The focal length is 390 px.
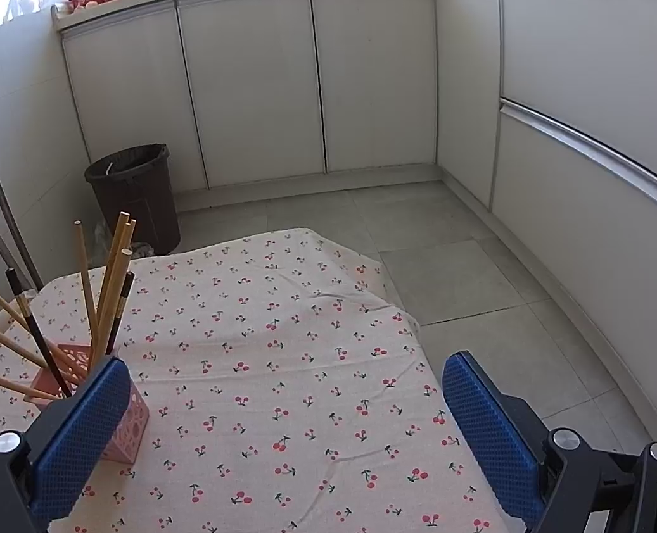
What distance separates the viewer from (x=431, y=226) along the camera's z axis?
1.169 metres

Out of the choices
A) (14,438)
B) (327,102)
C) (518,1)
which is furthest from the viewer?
(327,102)

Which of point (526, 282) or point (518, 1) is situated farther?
point (526, 282)

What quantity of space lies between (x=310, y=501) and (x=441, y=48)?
126.2 cm

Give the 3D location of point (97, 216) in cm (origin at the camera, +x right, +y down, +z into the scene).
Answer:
(-78.2, -16.6, 115.5)

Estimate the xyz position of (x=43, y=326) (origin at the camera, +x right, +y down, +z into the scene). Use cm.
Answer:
(-42.3, 9.6, 46.8)

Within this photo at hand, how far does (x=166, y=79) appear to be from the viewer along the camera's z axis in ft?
3.397

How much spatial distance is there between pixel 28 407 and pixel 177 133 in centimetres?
100.9

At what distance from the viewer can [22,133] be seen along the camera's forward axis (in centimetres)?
73.1

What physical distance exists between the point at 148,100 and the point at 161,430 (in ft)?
3.516

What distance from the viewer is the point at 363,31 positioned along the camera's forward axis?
1057 millimetres

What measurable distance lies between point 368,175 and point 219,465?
1.178 meters

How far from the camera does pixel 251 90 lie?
1111 mm

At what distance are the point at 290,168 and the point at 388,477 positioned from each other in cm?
112.7

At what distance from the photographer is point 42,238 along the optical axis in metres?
0.822

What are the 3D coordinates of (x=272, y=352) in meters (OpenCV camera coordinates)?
(-0.062, 0.098, 0.430)

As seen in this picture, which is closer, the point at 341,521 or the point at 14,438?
the point at 14,438

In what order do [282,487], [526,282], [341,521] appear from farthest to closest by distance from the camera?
1. [526,282]
2. [282,487]
3. [341,521]

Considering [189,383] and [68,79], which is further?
[68,79]

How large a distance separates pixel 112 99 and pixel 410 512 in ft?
4.259

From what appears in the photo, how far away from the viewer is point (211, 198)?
4.265 feet

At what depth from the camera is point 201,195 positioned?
1.286m

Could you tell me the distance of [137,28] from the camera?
92.1 centimetres
